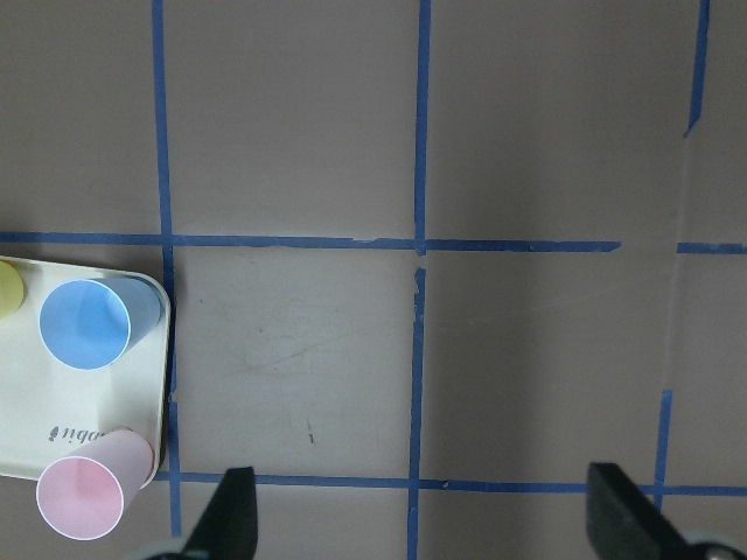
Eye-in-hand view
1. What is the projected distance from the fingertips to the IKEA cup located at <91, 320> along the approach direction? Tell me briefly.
Roughly 33.4 centimeters.
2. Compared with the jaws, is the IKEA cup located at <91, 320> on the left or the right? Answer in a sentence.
For the IKEA cup located at <91, 320>, it's left.
